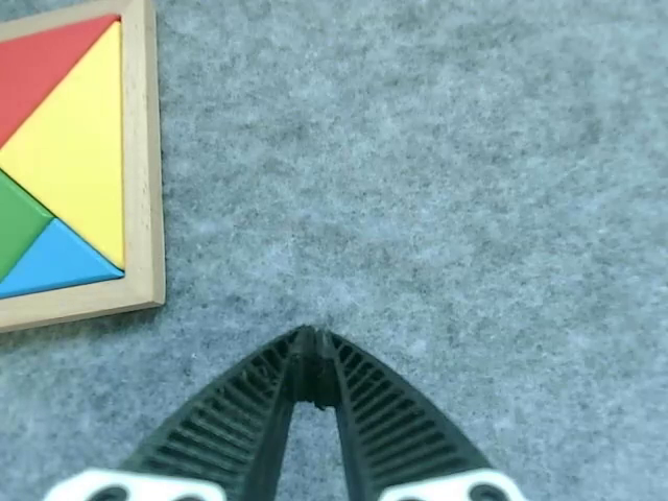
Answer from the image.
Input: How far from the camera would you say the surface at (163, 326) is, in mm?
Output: 153 millimetres
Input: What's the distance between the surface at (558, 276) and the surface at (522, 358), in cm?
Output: 2.7 centimetres
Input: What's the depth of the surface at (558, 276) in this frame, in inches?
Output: 5.5 inches
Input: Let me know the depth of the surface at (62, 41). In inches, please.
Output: 6.9 inches
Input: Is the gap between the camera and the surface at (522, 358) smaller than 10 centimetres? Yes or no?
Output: no
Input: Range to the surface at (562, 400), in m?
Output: 0.132 metres
